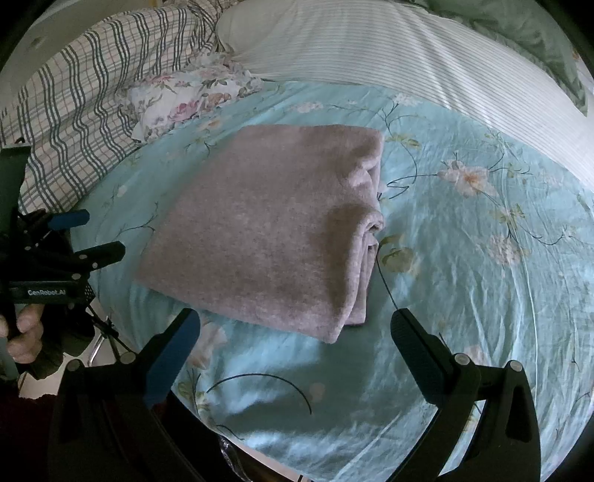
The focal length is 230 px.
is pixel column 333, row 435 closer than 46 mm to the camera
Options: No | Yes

No

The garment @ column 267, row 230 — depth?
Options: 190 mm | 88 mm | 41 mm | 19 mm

190 mm

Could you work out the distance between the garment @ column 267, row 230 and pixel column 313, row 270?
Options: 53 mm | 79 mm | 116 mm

53 mm

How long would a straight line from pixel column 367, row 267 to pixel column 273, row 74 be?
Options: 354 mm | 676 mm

676 mm

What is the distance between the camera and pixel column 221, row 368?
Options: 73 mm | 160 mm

160 mm

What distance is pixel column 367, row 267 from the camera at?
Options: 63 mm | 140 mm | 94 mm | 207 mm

207 mm

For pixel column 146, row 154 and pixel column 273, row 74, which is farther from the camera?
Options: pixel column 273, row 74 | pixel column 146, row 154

pixel column 273, row 74

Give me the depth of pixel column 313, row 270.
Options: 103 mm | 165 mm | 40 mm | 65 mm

165 mm

